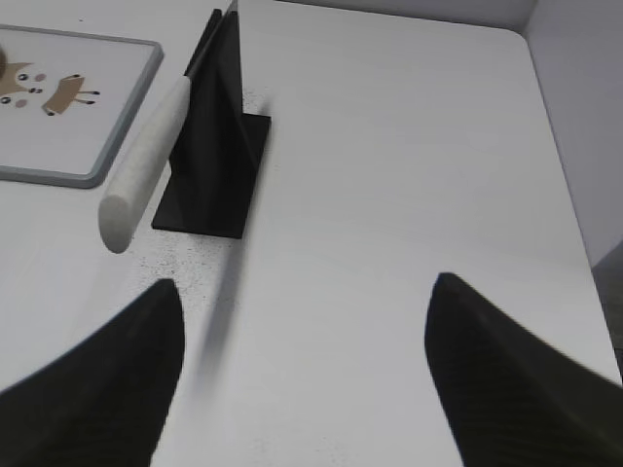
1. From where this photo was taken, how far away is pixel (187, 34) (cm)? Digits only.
59.0
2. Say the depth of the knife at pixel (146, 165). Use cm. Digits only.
26.3
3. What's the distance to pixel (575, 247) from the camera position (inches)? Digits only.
17.0
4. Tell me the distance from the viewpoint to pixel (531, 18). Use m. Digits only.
0.642
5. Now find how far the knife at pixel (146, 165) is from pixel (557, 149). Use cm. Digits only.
43.4
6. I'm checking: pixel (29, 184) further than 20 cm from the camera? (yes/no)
Yes.
